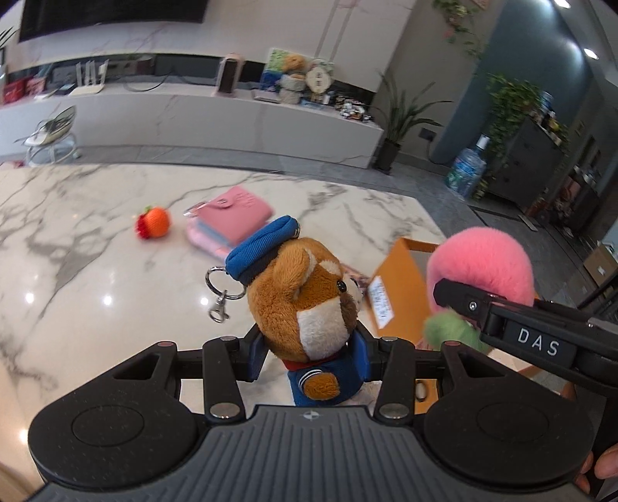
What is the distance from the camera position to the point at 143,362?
0.260 ft

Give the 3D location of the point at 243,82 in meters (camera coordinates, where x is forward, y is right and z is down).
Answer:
(1.520, -0.412, -1.096)

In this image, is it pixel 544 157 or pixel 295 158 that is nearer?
pixel 295 158

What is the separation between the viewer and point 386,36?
1.415m

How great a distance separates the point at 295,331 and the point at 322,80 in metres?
1.775

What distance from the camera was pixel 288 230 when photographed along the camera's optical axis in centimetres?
13.1

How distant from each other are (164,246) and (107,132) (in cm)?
135.4

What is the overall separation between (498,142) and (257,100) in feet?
6.761

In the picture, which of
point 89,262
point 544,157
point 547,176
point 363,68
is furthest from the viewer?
point 547,176

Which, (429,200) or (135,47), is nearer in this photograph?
(135,47)

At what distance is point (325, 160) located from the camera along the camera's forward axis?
175.2 cm

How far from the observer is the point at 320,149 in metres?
1.683

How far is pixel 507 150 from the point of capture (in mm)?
1999

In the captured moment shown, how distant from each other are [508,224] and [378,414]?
2.904 meters

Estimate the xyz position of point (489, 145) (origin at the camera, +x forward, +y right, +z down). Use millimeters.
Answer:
(2056, 1590, -1003)

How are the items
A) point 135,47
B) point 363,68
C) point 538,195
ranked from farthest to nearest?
point 538,195, point 363,68, point 135,47

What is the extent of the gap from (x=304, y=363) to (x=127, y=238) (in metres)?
0.373

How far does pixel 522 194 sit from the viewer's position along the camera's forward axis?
250.4 centimetres

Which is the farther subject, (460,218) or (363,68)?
(460,218)

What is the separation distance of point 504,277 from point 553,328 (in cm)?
5.4

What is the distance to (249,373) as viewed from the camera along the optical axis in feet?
0.323

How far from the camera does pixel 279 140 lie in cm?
156.3

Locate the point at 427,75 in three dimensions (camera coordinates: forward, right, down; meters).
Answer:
(1.691, 0.865, -1.359)
